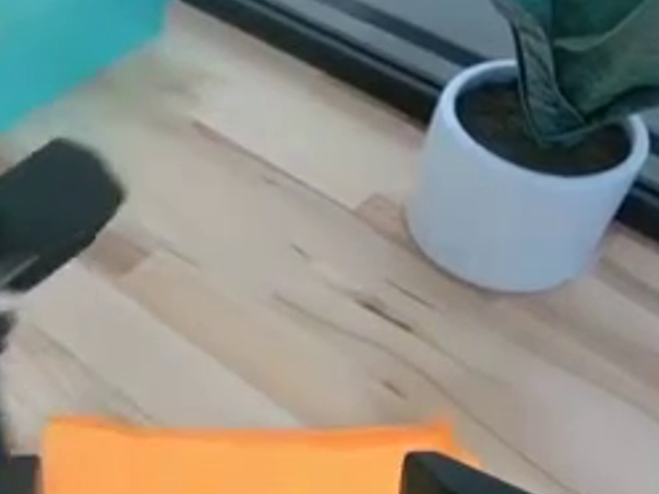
Input: please estimate depth for the surface at (200,298)
Use centimetres. Just the number.
Output: 43.0
Input: How much distance separates the camera from the surface at (139,301) (centimetres)? Just the number.
Output: 42.2
Input: Need depth of the surface at (277,341) from the camera. Use centimetres. Just the number.
Output: 42.0
Input: Give me the range from the camera to the surface at (73,420). Use centimetres. Just the number.
Output: 36.5
Input: The surface at (136,436) is how far from the camera (centimetres)? Just the number.
Output: 36.6
Input: From where this photo was taken, how far away is the surface at (596,38) (centimetres)? Just the number.
Output: 36.3
Input: From the camera, how far is the surface at (437,386) (centimetres)? Just the number.
Output: 41.9
